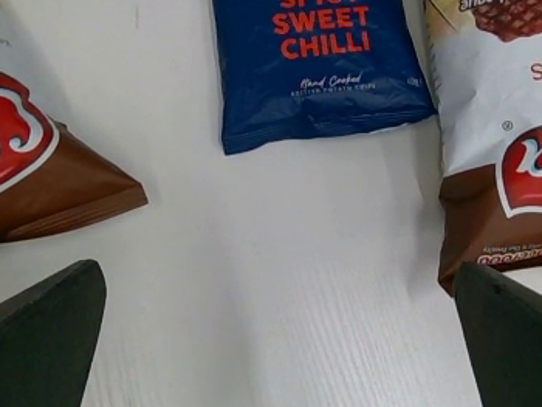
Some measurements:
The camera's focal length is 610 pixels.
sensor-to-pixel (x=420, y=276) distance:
37 cm
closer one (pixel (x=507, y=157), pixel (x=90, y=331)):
pixel (x=90, y=331)
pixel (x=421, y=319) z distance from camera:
36 cm
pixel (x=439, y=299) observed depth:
37 cm
